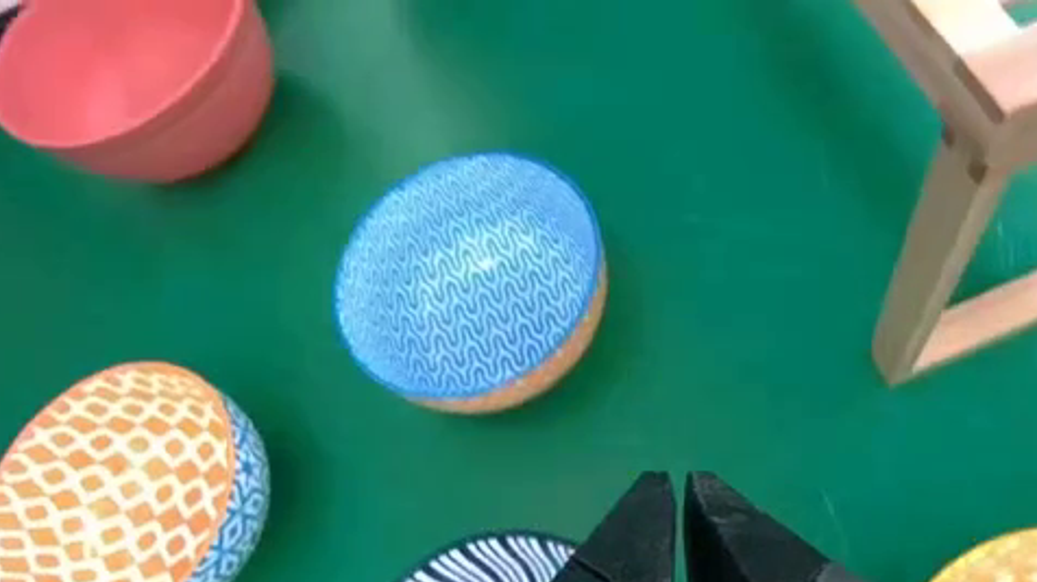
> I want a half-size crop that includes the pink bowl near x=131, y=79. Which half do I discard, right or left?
Right
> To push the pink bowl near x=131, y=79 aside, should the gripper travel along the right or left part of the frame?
Left
